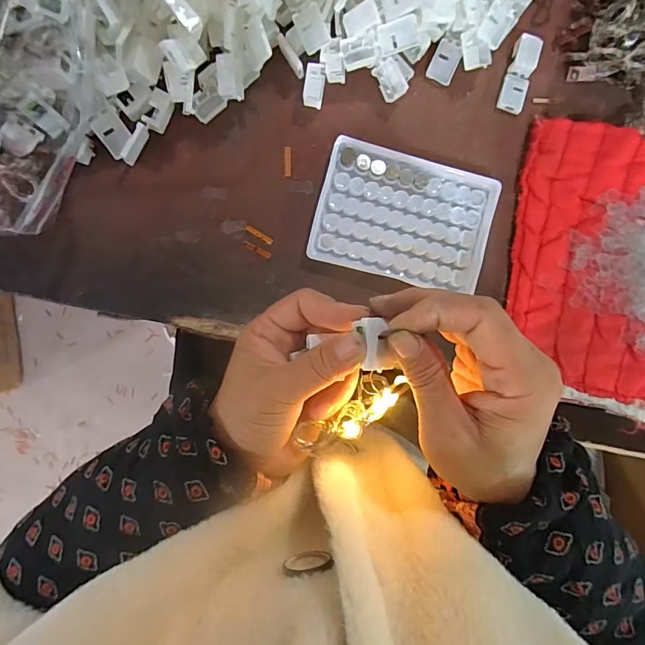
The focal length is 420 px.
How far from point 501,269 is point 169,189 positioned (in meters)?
0.259

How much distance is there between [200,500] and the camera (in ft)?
0.747

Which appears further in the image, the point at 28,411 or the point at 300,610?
the point at 28,411

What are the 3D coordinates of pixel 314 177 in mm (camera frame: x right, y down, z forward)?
(-6, -110, 317)

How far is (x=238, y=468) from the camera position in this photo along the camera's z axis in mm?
227

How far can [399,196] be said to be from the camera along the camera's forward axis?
0.318 metres

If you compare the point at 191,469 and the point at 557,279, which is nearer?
the point at 191,469

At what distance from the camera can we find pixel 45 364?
99.4cm

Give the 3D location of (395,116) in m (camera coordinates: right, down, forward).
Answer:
(0.056, -0.159, 0.322)

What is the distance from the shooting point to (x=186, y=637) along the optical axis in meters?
0.183

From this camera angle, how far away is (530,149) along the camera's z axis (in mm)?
322

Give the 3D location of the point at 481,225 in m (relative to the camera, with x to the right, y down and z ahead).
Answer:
(0.122, -0.075, 0.323)

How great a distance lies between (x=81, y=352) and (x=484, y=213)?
0.995m

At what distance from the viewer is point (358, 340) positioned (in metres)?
0.205

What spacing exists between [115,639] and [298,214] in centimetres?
26.3

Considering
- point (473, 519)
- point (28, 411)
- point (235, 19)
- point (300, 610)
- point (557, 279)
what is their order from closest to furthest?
point (300, 610)
point (473, 519)
point (235, 19)
point (557, 279)
point (28, 411)

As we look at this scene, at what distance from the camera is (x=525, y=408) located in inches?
7.35

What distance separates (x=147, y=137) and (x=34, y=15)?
3.87 inches

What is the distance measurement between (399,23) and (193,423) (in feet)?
0.984

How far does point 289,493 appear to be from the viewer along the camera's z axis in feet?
0.829

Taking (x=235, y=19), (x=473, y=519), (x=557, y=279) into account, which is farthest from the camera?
(x=557, y=279)

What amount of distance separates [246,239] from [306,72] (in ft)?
0.419

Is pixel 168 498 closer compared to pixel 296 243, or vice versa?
pixel 168 498
